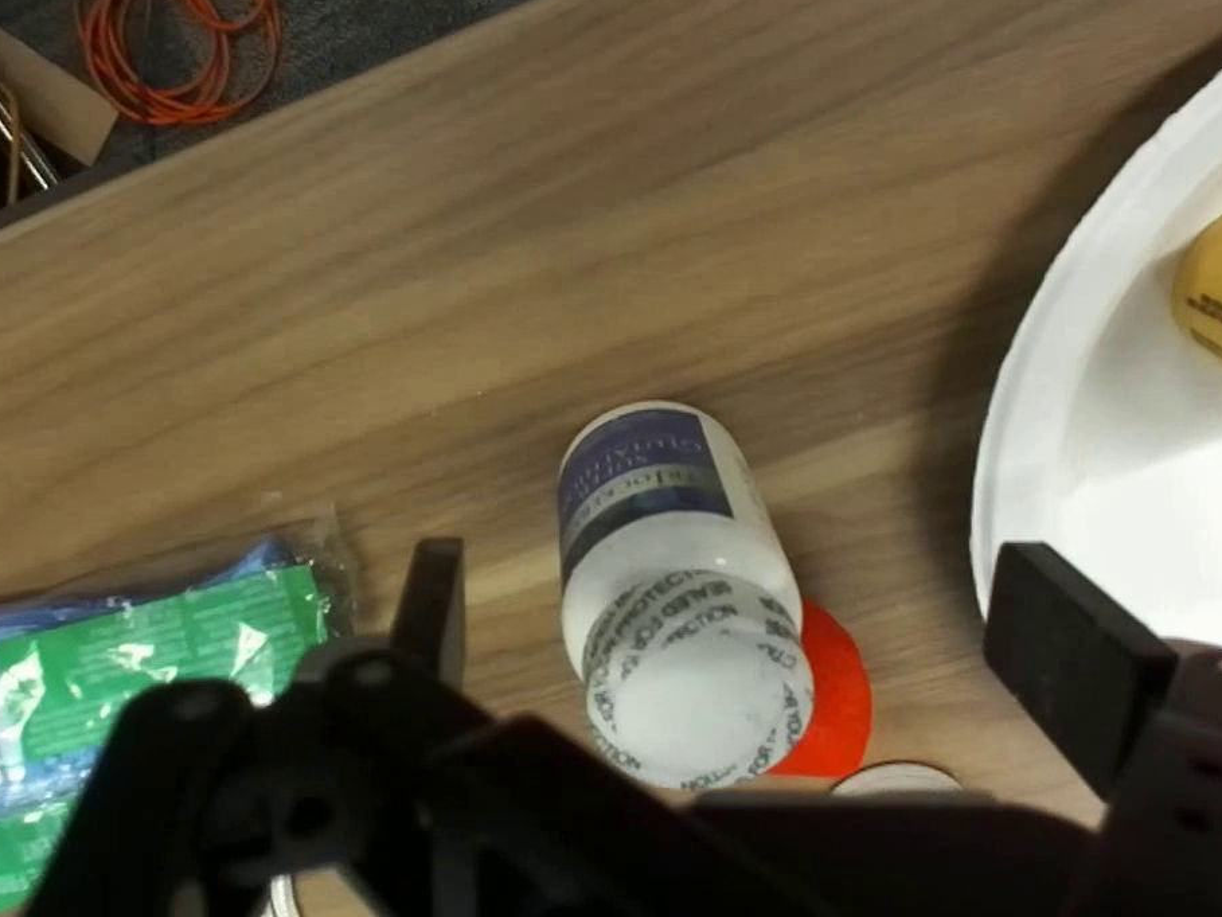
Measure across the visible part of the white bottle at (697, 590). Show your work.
Actual span ≈ 4.3 cm
Endpoints: (562, 624), (789, 567)
Span in pixels = sqrt((789 - 562)^2 + (624 - 567)^2) = 234 px
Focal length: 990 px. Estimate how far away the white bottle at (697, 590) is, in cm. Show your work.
Distance from the camera = focal length * actual span / span in pixels = 990 * 4.3 / 234 = 18.2 cm
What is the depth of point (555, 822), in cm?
8.4
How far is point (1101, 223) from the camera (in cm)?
20.1
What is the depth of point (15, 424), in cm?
23.6
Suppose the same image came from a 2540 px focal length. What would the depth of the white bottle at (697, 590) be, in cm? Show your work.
Distance from the camera = focal length * actual span / span in pixels = 2540 * 4.3 / 234 = 46.7 cm
